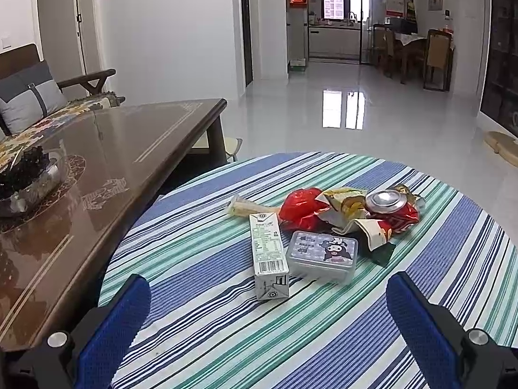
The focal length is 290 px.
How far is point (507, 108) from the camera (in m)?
1.97
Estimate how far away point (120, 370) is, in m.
0.26
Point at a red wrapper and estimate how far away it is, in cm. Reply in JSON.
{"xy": [301, 206], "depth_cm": 44.3}
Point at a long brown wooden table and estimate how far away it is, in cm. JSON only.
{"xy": [56, 213], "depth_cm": 46.1}
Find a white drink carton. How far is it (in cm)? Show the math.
Location: (268, 255)
Opposite edges: (252, 257), (285, 255)
Apparent size = sqrt((285 - 252)^2 + (257 - 255)^2) = 33 px
Actual size: about 4.1 cm
Distance from the camera = focal length * actual size / apparent size = 290 * 4.1 / 33 = 36.0 cm
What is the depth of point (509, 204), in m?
1.23
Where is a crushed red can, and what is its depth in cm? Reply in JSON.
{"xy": [389, 204], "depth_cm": 41.7}
